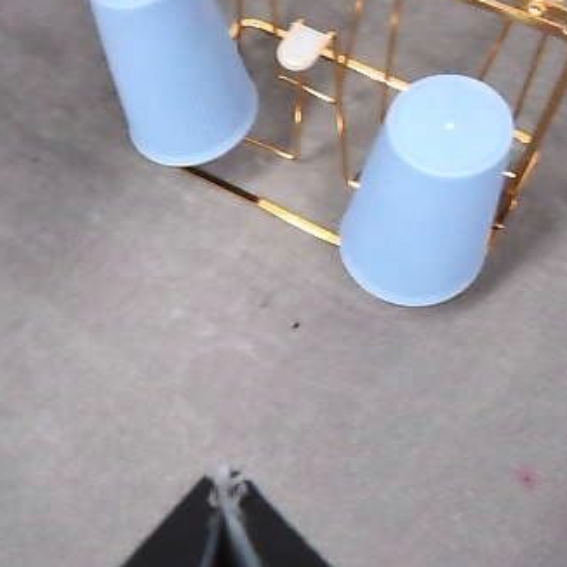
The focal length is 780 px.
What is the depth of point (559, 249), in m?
0.488
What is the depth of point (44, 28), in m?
0.574
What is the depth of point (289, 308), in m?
0.487
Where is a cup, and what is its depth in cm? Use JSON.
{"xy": [180, 77], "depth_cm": 41.5}
